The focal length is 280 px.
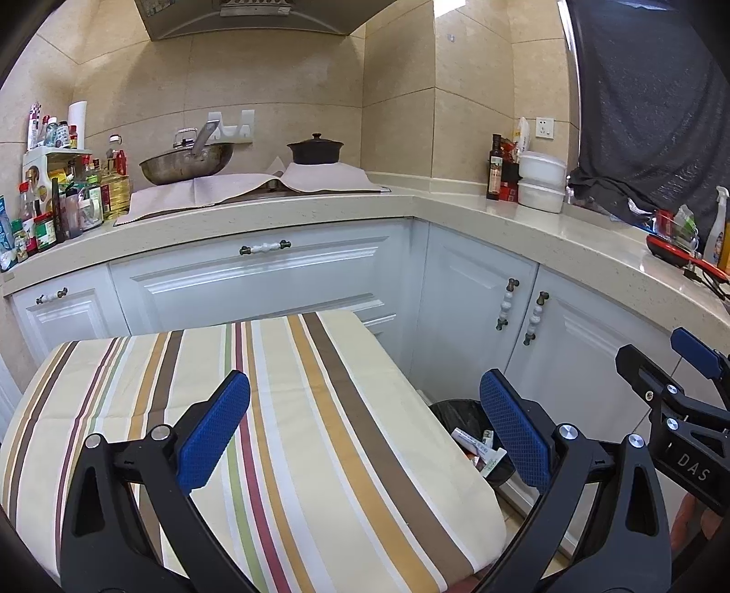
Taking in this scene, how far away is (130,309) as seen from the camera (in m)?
0.495

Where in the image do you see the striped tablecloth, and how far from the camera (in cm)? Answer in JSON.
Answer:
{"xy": [283, 411], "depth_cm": 34.0}

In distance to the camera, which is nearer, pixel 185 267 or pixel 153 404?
pixel 153 404

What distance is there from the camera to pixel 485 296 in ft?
2.002

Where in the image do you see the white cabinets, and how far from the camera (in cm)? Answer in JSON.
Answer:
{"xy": [269, 278], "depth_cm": 65.0}

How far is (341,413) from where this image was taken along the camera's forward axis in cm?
34.3

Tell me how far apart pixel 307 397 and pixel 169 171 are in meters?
0.687

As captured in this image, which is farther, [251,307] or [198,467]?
[251,307]

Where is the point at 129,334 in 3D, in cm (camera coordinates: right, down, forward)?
(-58.7, 9.8, 51.0)

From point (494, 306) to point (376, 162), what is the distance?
80.6cm

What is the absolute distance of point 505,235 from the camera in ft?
1.633

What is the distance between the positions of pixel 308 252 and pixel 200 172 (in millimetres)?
397

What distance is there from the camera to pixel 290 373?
0.411 m

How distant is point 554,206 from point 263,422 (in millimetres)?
993

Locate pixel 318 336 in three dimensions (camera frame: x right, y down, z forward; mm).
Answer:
(-87, 75, 503)

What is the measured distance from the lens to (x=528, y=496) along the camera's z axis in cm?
51.2

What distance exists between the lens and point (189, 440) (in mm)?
65

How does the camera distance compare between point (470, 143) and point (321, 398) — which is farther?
point (470, 143)

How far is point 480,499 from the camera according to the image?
225mm
